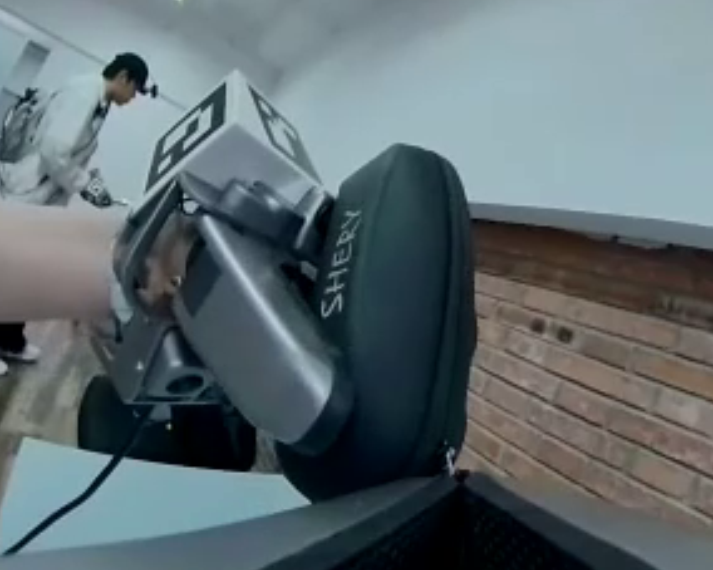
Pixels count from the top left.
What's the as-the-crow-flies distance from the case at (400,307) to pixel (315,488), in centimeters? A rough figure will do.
6
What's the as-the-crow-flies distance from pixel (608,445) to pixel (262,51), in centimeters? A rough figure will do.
468
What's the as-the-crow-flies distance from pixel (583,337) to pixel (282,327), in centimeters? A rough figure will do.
73
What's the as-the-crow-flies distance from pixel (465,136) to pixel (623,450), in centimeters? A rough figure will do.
95
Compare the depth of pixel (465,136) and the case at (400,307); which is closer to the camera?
case at (400,307)
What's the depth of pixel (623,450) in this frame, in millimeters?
518
